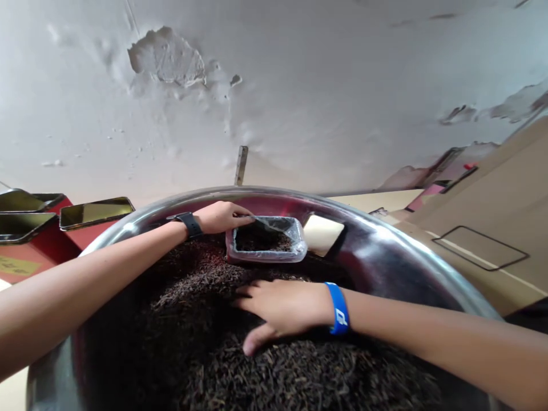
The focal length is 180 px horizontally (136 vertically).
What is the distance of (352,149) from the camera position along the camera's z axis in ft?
2.79

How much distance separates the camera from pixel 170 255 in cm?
37.5

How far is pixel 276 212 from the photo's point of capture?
0.54 metres

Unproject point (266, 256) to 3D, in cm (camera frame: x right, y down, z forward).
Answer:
(-1.5, 11.5, 30.9)

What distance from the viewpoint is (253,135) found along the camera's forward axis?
1.859ft

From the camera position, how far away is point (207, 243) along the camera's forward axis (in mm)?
456

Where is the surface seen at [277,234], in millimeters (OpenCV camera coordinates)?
(4, 79, 379)

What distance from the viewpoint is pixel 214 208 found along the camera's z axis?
0.30 metres

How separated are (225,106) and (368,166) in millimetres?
770

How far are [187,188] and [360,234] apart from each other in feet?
1.74

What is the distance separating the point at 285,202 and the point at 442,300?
351 mm

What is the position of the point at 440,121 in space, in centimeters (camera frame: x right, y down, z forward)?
(65.0, -44.9, 88.6)

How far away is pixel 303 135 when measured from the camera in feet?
2.23

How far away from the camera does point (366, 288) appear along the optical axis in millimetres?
434

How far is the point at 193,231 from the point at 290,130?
0.57m

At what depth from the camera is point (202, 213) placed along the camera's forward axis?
11.03 inches

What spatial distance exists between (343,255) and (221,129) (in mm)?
558

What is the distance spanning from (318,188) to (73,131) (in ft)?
3.04
